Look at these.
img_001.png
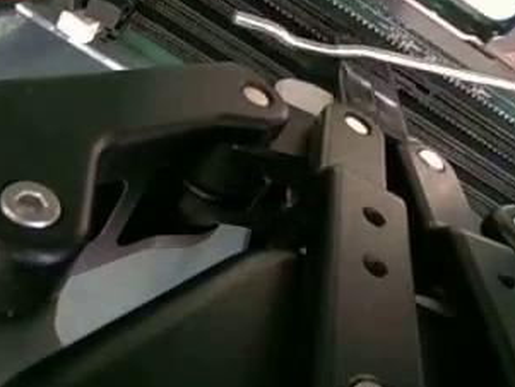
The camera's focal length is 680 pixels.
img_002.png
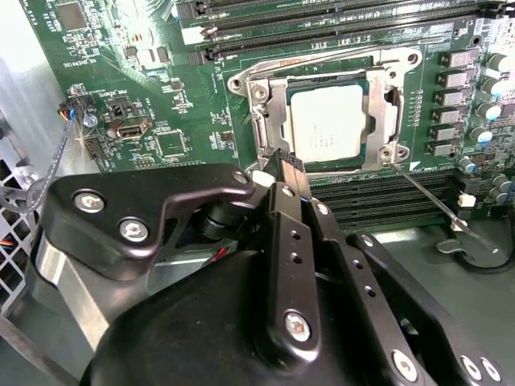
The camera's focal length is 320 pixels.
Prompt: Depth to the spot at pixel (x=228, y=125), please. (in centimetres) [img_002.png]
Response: Approximately 19 centimetres.

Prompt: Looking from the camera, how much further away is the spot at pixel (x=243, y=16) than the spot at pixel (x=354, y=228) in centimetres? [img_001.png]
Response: Approximately 7 centimetres.

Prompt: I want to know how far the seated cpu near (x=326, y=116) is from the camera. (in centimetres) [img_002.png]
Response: Approximately 17 centimetres.

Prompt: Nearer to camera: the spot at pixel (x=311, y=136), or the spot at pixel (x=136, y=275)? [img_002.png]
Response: The spot at pixel (x=136, y=275).

